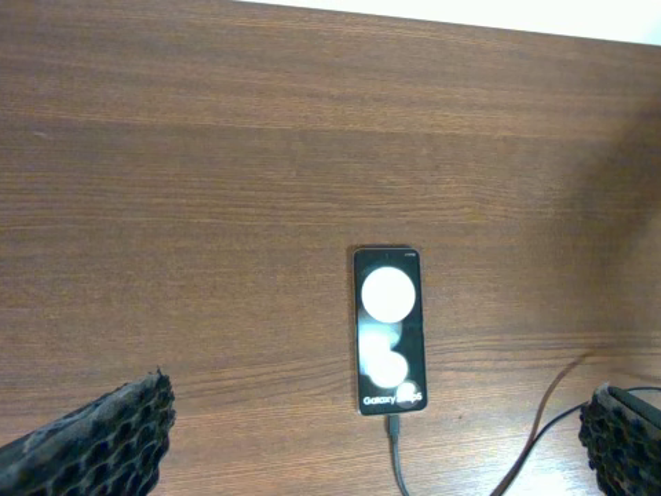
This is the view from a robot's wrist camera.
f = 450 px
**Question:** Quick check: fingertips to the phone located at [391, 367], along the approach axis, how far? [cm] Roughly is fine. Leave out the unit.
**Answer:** 28

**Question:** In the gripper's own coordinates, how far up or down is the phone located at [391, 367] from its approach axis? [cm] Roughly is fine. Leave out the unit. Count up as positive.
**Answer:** -23

